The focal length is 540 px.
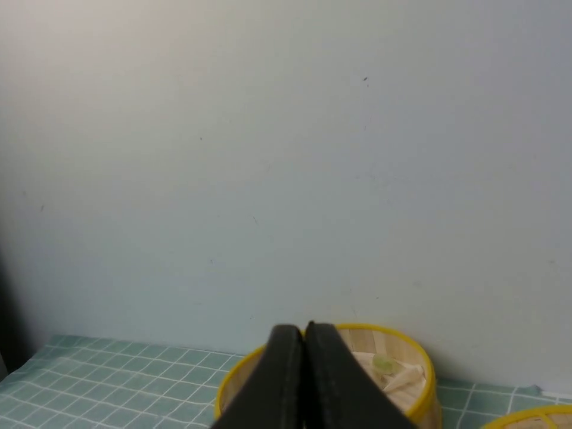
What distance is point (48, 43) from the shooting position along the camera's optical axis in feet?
2.91

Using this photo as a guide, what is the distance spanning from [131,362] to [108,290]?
0.487ft

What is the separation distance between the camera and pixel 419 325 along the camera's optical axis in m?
0.71

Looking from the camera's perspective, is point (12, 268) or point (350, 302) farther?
point (12, 268)

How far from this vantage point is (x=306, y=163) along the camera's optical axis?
28.18 inches

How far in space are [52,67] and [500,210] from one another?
2.404 ft

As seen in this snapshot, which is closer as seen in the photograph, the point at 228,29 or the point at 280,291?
the point at 228,29

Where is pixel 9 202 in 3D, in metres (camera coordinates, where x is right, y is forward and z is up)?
(-0.560, 1.103, 0.025)

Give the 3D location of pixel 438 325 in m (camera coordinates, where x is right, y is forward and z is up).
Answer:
(0.197, 0.699, -0.143)

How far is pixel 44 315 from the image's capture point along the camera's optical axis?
119.1 centimetres

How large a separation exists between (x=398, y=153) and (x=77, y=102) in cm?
55.4

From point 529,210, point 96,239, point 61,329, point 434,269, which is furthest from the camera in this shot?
point 61,329

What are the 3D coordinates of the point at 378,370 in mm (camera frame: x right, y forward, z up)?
(122, 711, -206)

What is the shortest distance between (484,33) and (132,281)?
28.32 inches

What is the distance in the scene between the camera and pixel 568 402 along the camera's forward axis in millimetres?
628

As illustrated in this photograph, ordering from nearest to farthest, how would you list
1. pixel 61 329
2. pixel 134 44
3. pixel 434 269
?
pixel 434 269 < pixel 134 44 < pixel 61 329

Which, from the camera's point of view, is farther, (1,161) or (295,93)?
(1,161)

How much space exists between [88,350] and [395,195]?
739mm

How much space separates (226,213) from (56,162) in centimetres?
37.4

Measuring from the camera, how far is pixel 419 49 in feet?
1.95

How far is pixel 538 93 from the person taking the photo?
0.55 meters

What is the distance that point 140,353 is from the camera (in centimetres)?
101.9

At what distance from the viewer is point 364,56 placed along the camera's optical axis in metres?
0.63
